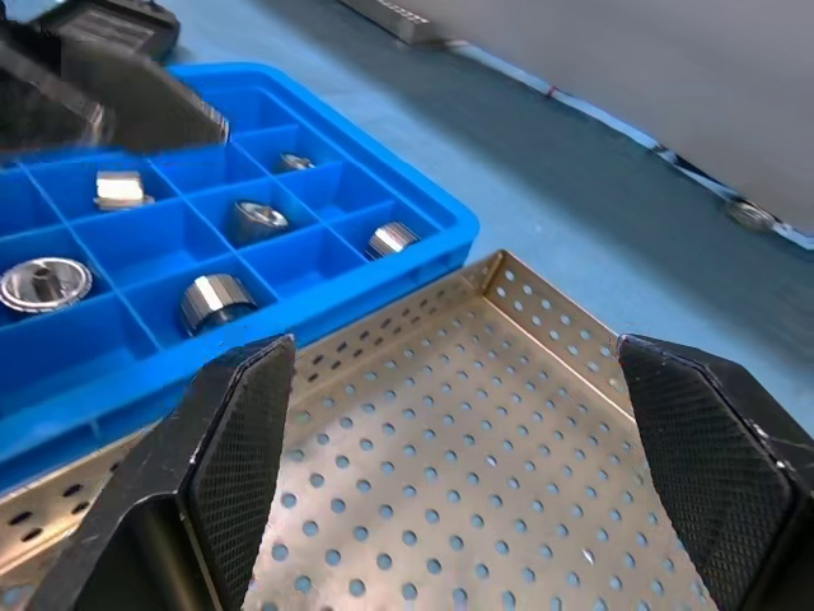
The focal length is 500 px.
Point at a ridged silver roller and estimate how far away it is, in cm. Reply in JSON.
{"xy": [216, 299], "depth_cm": 21.1}
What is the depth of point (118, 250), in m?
0.248
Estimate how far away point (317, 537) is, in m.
0.196
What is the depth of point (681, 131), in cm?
54.5
